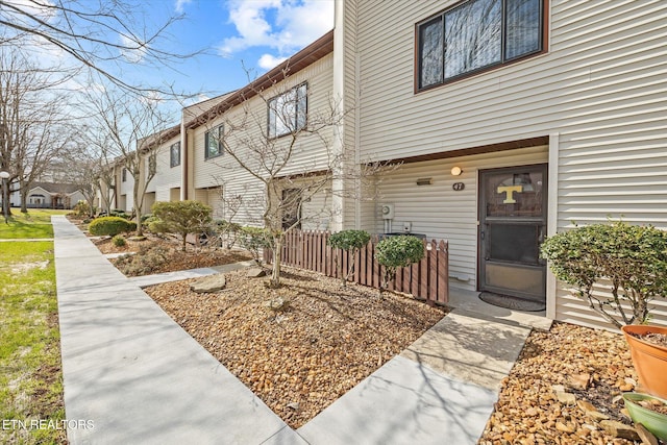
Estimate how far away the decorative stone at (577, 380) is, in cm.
256.8
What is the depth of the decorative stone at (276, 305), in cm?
398.2
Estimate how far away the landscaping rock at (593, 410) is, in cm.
217.6
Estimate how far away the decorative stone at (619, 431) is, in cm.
192.0
